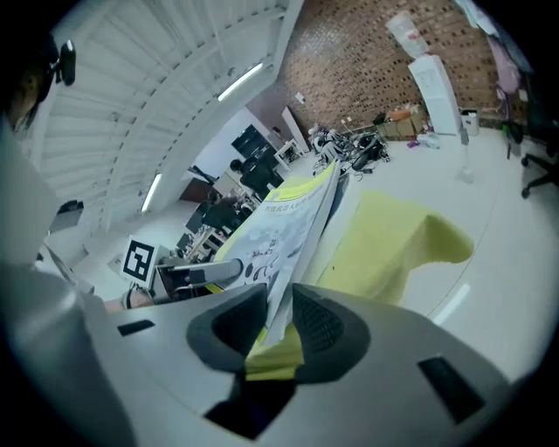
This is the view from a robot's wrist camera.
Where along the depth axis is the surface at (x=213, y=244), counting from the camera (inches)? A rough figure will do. Roughly 146 in from the viewpoint.
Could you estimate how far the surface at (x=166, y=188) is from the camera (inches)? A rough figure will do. It's roughly 135 in from the lens.
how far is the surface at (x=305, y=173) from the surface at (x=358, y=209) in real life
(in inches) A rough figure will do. About 131 in.
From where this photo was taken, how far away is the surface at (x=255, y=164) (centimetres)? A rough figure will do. It's 173 cm away.
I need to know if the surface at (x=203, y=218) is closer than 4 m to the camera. yes
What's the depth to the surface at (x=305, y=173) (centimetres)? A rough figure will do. About 323 cm from the camera.
